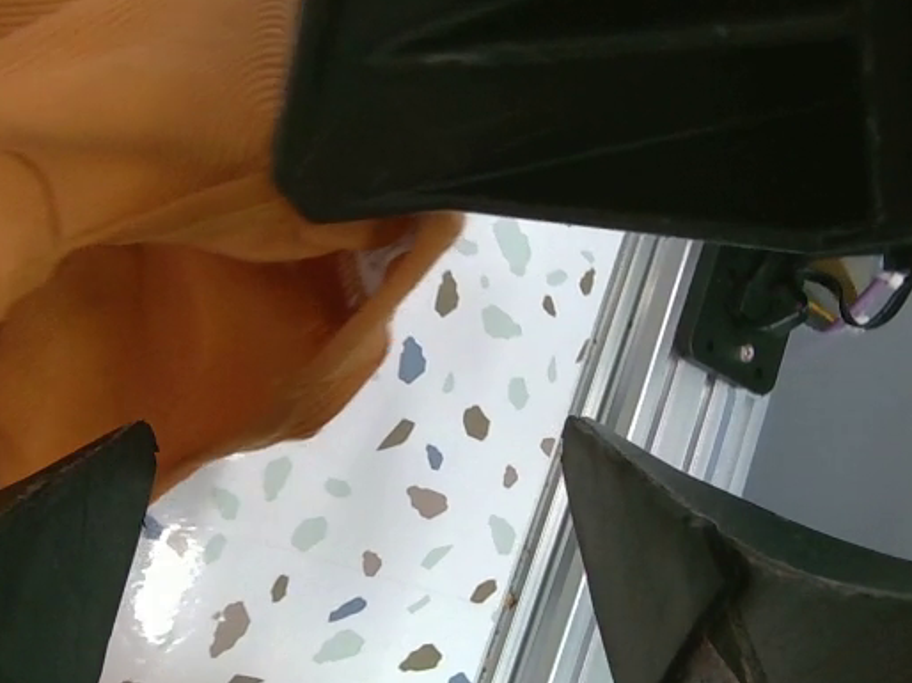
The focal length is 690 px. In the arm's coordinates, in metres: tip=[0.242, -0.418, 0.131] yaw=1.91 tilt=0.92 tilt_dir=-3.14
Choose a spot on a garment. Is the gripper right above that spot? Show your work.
Garment: pixel (54, 213)
Spot straight below the gripper: (242, 383)
Offset right in the image ≈ -0.060 m
Offset up in the image ≈ 0.044 m
Image right, in the arm's axes = (cos(yaw), sin(yaw)) = (cos(1.91), sin(1.91)) = (-0.333, 0.943)
Image up, in the arm's axes = (-sin(yaw), cos(yaw)) = (-0.943, -0.333)
Move = offset right × image right + offset up × image up = -0.060 × (-0.333, 0.943) + 0.044 × (-0.943, -0.333) = (-0.022, -0.071) m
Goal = tip + move = (0.242, -0.418) + (-0.022, -0.071) = (0.220, -0.489) m
Distance to move = √((-0.022)² + (-0.071)²) = 0.074 m
Lined up (within 0.02 m)? 0.074 ≥ 0.02, so no
